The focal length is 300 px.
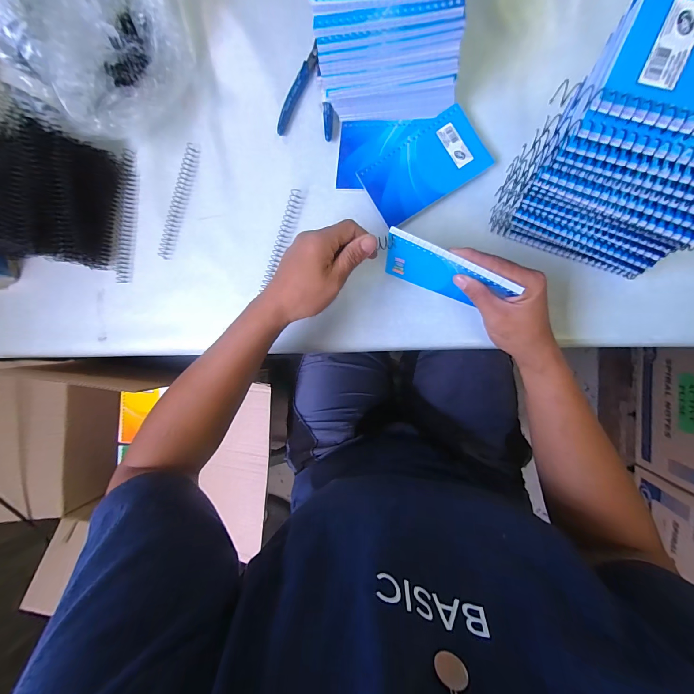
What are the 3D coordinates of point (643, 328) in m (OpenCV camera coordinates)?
(0.310, -0.019, 0.318)

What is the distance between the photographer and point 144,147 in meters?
0.415

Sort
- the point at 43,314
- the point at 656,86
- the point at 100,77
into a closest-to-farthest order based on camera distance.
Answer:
the point at 656,86
the point at 100,77
the point at 43,314

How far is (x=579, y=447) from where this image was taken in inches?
11.05

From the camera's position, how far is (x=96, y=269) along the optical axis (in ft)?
1.401

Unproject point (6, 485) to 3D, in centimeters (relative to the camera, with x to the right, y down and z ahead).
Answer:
(-62.7, 25.5, 56.1)

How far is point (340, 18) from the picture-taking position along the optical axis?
272mm

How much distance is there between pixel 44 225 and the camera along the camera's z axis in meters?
0.385

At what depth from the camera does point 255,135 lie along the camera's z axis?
0.393 metres

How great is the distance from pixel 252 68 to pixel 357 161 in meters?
0.195

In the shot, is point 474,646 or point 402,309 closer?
point 474,646

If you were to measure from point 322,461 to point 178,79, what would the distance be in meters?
0.560

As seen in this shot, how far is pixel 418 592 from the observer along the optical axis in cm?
19.7

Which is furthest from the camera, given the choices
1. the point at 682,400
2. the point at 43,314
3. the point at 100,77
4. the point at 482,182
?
the point at 682,400

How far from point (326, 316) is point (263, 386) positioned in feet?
0.652

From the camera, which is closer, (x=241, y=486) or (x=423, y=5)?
(x=423, y=5)

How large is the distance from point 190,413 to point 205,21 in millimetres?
506

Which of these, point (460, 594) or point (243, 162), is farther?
point (243, 162)

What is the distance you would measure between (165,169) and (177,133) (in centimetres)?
4.9

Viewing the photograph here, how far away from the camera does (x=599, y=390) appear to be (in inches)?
40.19

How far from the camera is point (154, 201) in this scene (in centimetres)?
41.6

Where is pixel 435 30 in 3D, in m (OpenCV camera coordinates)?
(0.079, -0.282, 0.271)

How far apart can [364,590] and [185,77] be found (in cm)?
59.4
